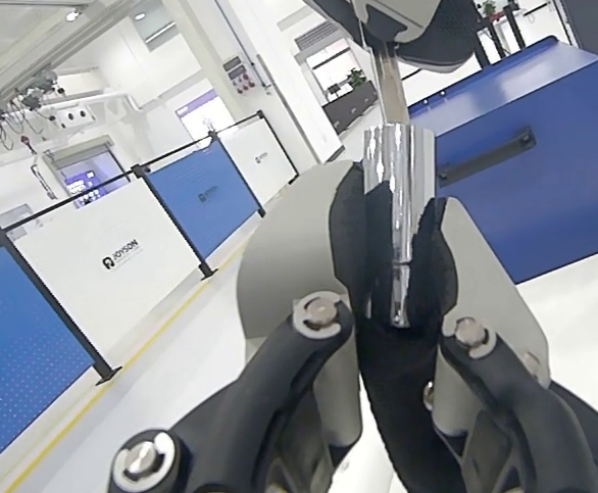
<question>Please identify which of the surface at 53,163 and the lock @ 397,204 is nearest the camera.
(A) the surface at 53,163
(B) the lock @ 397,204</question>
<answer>(B) the lock @ 397,204</answer>
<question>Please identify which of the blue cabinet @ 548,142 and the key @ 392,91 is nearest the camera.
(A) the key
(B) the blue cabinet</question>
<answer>(A) the key</answer>
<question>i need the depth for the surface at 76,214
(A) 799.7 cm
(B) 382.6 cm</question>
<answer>(B) 382.6 cm</answer>
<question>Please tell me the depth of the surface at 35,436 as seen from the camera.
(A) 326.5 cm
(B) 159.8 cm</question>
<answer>(A) 326.5 cm</answer>
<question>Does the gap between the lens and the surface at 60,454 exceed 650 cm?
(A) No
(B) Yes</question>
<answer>(A) No</answer>
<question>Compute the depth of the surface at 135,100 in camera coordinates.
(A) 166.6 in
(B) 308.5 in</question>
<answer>(B) 308.5 in</answer>
